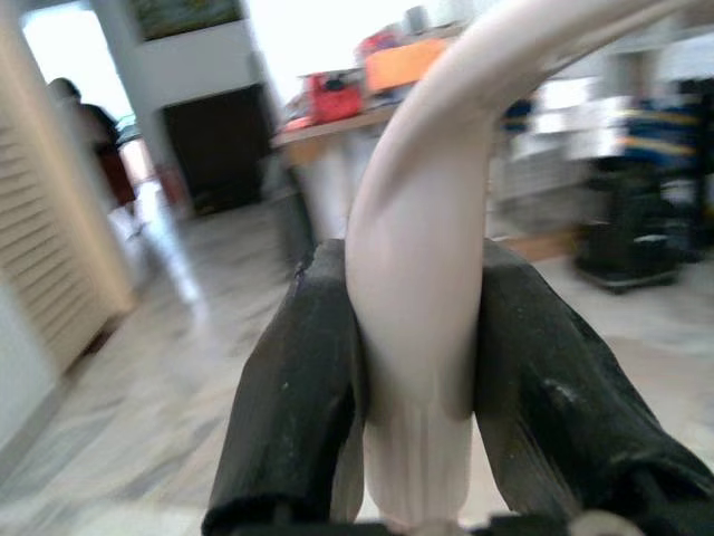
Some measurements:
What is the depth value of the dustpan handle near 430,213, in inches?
2.4 in

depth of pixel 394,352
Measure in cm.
6.9 cm

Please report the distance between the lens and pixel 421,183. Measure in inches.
2.4 in

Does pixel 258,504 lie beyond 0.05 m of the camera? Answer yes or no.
yes

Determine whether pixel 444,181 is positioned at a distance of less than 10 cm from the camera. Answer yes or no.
yes

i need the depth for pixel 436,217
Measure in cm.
6.2 cm

